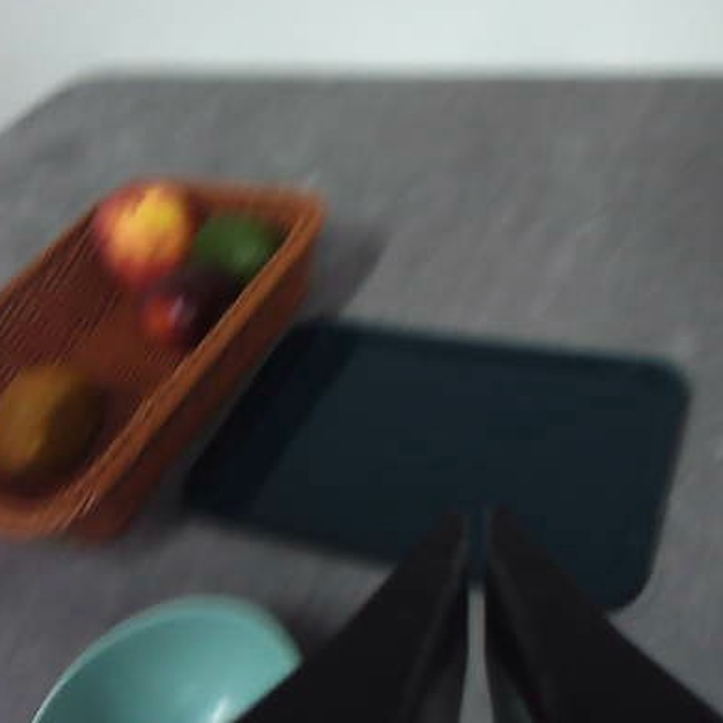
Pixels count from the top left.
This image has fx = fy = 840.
In the gripper's forward direction, the gap from the tips to the teal bowl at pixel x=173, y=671 measures 0.20 meters.
In the gripper's forward direction, the gap from the tips to the dark tray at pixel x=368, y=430 measures 0.34 meters.
To point right at the teal bowl, I need to shift 0.14 meters to the left and 0.21 meters down.
The side-to-side move that centers the gripper on the dark tray is 0.06 meters to the left.
